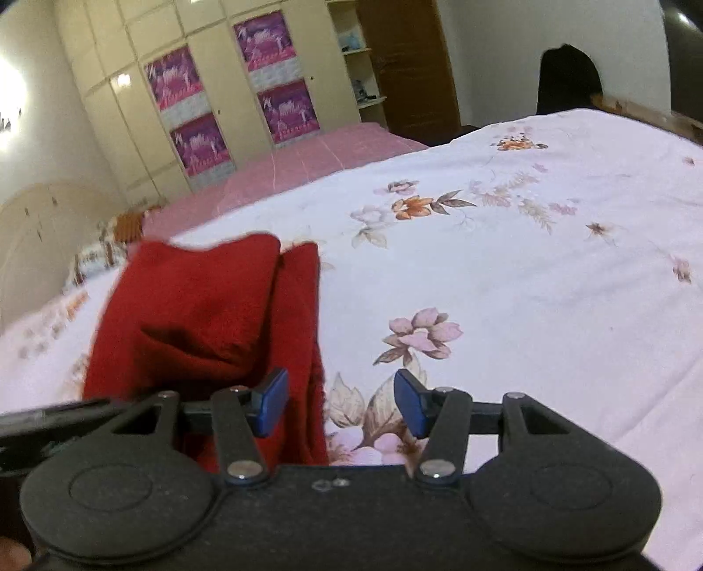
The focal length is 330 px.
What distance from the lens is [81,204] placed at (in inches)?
60.24

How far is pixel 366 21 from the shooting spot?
2.086m

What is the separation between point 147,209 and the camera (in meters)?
2.069

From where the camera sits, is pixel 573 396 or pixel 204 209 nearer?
pixel 573 396

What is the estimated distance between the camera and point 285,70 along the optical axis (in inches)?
77.60

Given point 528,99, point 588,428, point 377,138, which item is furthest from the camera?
point 528,99

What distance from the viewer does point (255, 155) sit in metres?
2.336

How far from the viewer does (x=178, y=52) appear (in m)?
1.650

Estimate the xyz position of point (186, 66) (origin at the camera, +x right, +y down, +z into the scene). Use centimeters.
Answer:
(-116.8, -171.5, 174.1)

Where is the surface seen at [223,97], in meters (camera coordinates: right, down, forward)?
(-0.904, -1.504, 1.984)

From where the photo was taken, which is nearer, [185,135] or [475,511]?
[475,511]

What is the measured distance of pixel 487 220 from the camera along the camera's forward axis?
30.5 centimetres

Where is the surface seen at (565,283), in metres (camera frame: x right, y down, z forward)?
(0.174, -0.012, 0.215)

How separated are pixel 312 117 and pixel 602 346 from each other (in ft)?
8.464

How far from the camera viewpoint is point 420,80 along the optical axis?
253.8 centimetres

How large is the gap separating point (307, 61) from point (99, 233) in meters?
1.910

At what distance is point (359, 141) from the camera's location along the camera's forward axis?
59.54 inches

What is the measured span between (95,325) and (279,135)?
2.321 meters

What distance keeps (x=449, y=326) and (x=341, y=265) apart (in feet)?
0.435

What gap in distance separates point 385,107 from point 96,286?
9.563ft

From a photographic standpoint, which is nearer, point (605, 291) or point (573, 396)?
point (573, 396)

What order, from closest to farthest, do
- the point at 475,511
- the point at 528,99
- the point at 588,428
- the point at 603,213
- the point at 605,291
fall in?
the point at 475,511 → the point at 588,428 → the point at 605,291 → the point at 603,213 → the point at 528,99

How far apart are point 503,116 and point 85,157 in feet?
11.222
